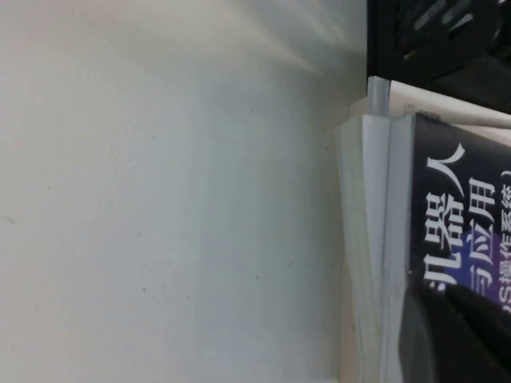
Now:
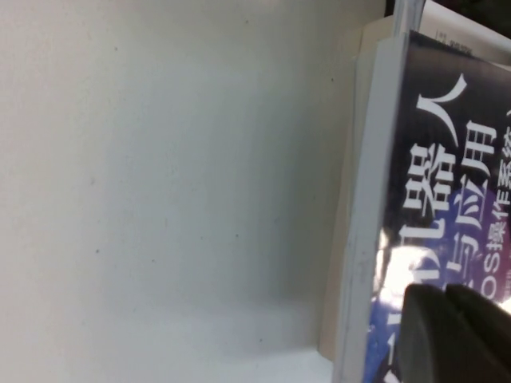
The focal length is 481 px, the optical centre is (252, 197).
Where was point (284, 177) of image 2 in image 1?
[294, 228]
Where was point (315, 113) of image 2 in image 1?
[316, 175]
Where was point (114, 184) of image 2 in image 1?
[159, 238]
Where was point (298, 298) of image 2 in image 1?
[315, 331]
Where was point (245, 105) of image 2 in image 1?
[257, 173]
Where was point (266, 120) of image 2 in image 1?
[275, 183]
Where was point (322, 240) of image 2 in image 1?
[332, 280]
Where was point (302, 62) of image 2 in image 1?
[301, 137]
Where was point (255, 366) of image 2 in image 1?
out of view
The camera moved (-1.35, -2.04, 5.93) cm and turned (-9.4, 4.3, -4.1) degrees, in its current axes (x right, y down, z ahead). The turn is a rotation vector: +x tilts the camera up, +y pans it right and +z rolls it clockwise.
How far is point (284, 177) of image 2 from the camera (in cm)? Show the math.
Match in image 1: (294, 228)
Lens distortion: small
With the camera's turn undone = (294, 228) rotated by (9.4, -4.3, 4.1) degrees = (258, 151)
Disparity in x = 258 - 284 = -26 px
Pixels from centre = 258 - 252 = 6 px
Depth = (focal length · move right - pixels from centre · move ahead) / disparity = (481 · (-1.35) - 6 · 5.93) / (-26) = (-649.35 - 35.58) / (-26) = -684.93 / (-26) = 26.3 cm
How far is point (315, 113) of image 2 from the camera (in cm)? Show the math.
Match in image 1: (316, 175)
Lens distortion: small
With the camera's turn undone = (316, 175) rotated by (9.4, -4.3, 4.1) degrees = (285, 99)
Disparity in x = 285 - 315 = -30 px
Pixels from centre = 285 - 252 = 33 px
Depth = (focal length · move right - pixels from centre · move ahead) / disparity = (481 · (-1.35) - 33 · 5.93) / (-30) = (-649.35 - 195.69) / (-30) = -845.04 / (-30) = 28.2 cm
